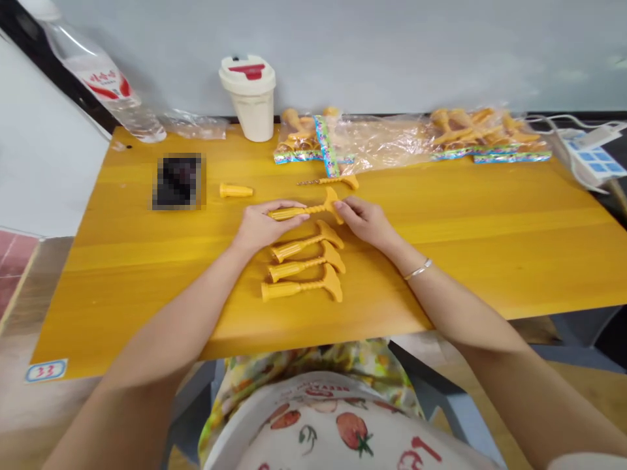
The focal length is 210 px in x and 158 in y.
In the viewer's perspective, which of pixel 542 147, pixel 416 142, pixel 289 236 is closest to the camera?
pixel 289 236

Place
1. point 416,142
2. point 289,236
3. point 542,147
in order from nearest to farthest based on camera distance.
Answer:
point 289,236 < point 416,142 < point 542,147

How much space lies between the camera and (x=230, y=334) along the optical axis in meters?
0.291

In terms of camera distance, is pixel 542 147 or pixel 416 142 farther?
pixel 542 147

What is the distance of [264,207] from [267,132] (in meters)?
0.263

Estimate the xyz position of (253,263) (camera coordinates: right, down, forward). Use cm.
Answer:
(-9.9, 6.0, 32.9)

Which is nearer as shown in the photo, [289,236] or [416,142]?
[289,236]

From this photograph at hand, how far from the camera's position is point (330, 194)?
306 millimetres

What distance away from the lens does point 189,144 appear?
1.397ft

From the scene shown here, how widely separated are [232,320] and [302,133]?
0.449m

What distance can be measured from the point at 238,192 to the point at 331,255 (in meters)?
0.219

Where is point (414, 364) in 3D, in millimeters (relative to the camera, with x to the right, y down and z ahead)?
(238, 407, 508)

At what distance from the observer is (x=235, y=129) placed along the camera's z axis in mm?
445

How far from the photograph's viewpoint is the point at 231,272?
27.9cm

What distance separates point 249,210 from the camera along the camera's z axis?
280mm

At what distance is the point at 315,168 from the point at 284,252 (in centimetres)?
25.9

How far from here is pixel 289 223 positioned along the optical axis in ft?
0.971

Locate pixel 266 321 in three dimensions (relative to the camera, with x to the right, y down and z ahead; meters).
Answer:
(-0.071, 0.167, 0.301)

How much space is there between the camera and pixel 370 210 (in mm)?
294

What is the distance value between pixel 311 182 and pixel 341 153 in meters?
0.104

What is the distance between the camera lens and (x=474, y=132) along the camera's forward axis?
43.9 centimetres

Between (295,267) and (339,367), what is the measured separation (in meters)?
0.316
